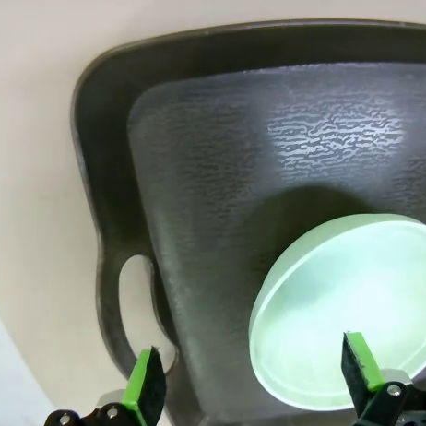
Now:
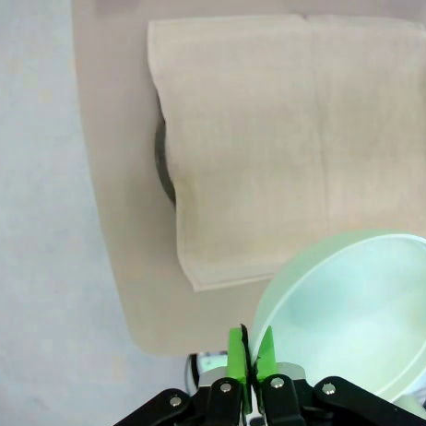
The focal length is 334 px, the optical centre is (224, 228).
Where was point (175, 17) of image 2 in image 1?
out of view
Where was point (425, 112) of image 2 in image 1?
out of view
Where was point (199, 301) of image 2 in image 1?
out of view
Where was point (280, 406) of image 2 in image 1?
on the gripper
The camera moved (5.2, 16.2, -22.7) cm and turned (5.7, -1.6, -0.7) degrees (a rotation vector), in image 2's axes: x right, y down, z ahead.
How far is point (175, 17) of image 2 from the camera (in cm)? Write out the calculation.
Same point in image 1: out of view, so can't triangulate
Depth by eye: about 37.1 cm
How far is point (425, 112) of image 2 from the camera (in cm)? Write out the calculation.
Same point in image 1: out of view, so can't triangulate
Depth by eye: about 44.8 cm
